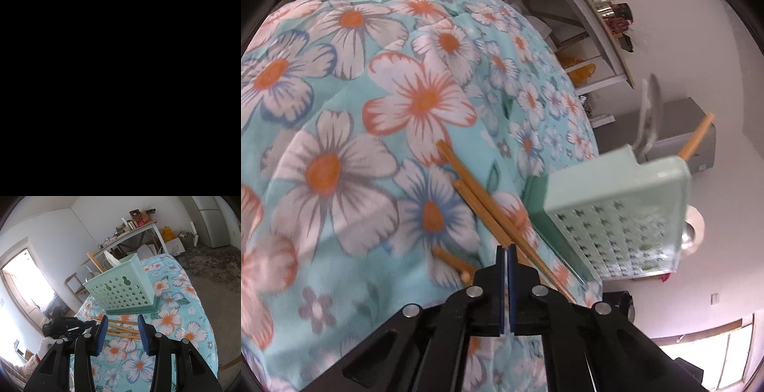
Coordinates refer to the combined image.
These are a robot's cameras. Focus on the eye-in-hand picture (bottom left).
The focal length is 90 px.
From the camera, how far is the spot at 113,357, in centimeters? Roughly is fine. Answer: Approximately 17 centimeters.
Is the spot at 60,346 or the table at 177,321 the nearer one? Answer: The spot at 60,346 is closest.
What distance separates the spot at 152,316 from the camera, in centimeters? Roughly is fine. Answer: It's 20 centimeters away.
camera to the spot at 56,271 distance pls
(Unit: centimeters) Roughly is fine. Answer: 131 centimeters from the camera.
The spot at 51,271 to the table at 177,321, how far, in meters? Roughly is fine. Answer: The distance is about 1.79 meters.
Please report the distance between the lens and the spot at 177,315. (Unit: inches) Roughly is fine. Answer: Approximately 6 inches.
